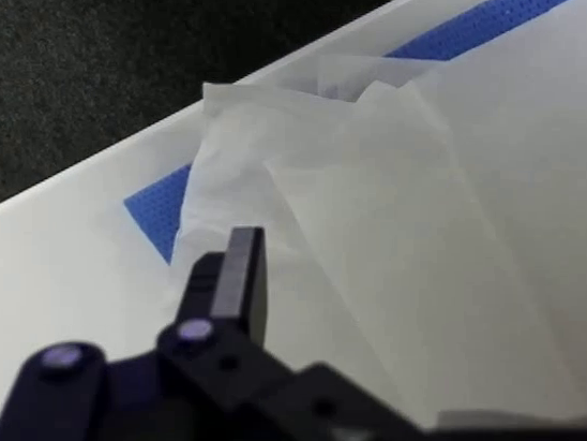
The range from the camera to the spot at pixel column 341, row 320 is 34.3 cm.
Relative to the camera, the spot at pixel column 3, row 175 sits at a depth of 140.3 cm.
Of the two, the spot at pixel column 352, row 167 and the spot at pixel column 226, row 315, the farther is the spot at pixel column 352, row 167.
The range from the camera to the spot at pixel column 227, row 201 is 32.8 cm.
